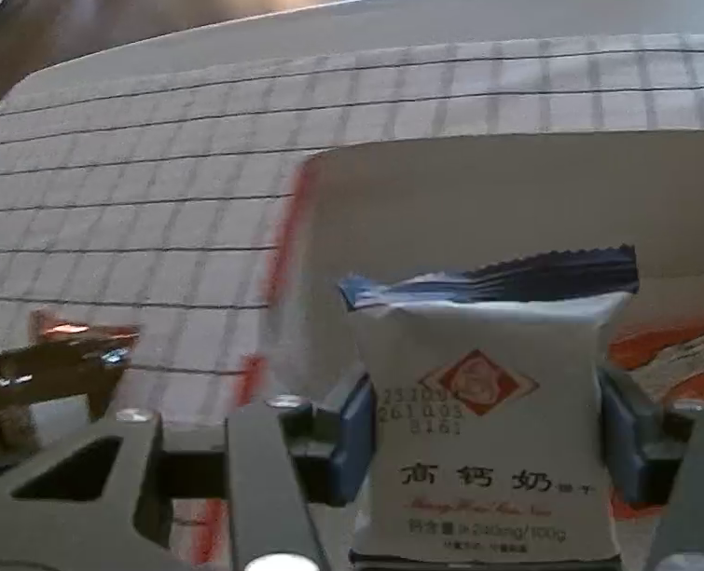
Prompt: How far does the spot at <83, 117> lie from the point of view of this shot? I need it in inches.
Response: 25

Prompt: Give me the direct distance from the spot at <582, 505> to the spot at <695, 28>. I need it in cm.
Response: 51

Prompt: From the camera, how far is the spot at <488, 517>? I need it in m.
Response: 0.13

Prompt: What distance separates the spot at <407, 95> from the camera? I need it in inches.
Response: 21

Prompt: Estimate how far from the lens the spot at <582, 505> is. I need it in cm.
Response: 12

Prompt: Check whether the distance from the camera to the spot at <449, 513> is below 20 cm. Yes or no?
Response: Yes

